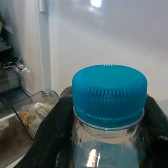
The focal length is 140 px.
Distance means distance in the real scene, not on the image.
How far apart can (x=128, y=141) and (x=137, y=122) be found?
1.0cm

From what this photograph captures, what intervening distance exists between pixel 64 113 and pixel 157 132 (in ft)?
0.133

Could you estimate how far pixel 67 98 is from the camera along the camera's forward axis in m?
0.074

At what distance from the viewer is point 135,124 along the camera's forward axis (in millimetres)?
63

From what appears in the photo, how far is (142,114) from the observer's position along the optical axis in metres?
0.064

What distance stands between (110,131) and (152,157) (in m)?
0.022

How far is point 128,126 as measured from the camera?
0.061m

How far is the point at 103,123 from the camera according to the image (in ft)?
0.193

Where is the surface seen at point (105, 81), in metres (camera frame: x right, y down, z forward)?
(0.009, -0.001, 0.062)

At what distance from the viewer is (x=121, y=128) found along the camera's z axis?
0.060 metres

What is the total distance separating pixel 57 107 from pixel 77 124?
0.012m

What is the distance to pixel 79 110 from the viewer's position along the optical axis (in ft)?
0.206

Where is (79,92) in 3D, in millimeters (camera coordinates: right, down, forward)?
(-2, 3, 61)

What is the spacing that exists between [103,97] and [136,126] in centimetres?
2.4

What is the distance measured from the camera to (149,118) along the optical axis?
64mm

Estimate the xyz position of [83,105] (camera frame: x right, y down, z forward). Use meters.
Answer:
(0.000, 0.009, 0.061)

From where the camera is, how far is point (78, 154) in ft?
0.219

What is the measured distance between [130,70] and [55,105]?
0.041 metres
